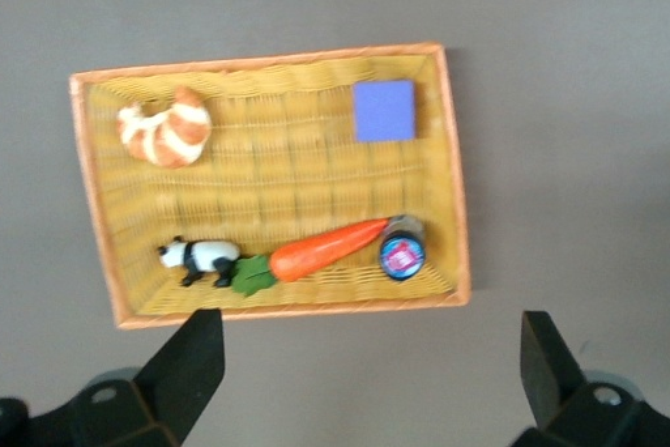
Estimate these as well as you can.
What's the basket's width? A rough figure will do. 278 millimeters
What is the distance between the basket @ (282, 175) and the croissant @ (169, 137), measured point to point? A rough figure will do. 130 millimeters
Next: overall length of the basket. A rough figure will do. 399 millimeters
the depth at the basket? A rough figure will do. 595 millimeters
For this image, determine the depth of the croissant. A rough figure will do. 544 millimeters
